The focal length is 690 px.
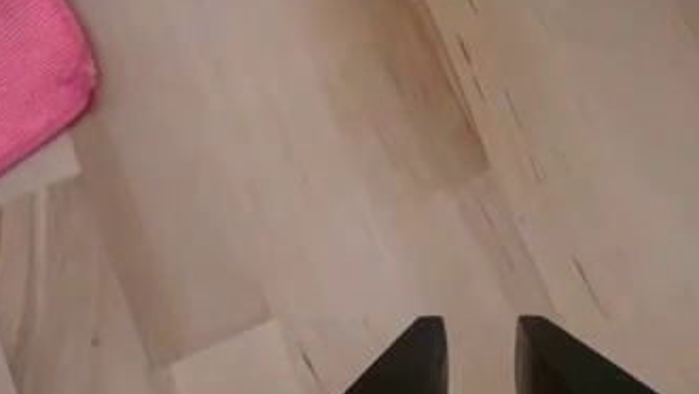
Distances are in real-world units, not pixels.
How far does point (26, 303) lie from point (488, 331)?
164mm

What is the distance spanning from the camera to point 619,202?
241mm

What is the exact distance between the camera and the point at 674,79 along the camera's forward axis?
248 mm

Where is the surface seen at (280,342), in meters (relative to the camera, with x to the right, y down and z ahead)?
(-0.023, 0.051, 0.243)

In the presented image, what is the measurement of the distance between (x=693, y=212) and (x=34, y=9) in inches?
10.04

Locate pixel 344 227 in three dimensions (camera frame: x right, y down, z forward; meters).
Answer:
(-0.001, 0.011, 0.250)

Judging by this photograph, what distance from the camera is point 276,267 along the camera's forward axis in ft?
0.818

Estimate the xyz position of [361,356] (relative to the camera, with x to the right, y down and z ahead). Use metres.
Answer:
(0.005, 0.056, 0.239)

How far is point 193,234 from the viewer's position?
25.5cm

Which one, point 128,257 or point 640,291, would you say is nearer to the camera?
point 640,291

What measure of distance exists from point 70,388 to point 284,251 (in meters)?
0.088

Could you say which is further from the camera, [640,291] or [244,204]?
[244,204]

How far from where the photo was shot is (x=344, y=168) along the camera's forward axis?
0.255m

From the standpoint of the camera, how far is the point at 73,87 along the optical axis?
10.55 inches

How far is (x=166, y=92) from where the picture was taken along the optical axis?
26.9 cm

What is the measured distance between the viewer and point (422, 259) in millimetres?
244

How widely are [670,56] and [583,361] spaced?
204mm

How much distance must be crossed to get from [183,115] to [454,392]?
0.142 meters

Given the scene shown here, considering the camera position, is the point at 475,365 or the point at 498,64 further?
the point at 498,64

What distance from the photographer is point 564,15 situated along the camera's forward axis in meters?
0.259

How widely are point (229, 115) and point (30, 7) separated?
85 mm
